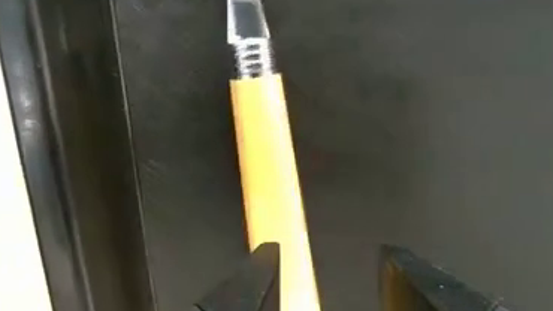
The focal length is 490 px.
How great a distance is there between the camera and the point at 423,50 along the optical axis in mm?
137

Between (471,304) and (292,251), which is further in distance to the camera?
(292,251)

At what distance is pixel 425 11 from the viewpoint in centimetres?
13.5

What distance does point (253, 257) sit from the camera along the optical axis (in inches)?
3.75

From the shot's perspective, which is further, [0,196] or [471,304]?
[0,196]

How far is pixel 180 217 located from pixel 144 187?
13 millimetres

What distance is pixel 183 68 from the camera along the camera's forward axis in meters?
0.133

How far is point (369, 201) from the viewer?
14.5 centimetres

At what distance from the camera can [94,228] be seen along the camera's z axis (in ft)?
0.417

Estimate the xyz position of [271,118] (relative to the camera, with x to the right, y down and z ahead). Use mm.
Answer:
(-1, -9, 128)

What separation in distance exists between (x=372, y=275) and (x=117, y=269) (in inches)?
3.03

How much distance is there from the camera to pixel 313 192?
0.143 m

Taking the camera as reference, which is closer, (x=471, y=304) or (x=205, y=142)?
(x=471, y=304)

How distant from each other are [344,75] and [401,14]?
0.023 metres

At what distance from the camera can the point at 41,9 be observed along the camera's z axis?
11.3cm

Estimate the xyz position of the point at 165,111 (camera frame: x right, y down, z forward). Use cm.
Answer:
(-3.1, -1.2, 13.5)

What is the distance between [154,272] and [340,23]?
90 mm

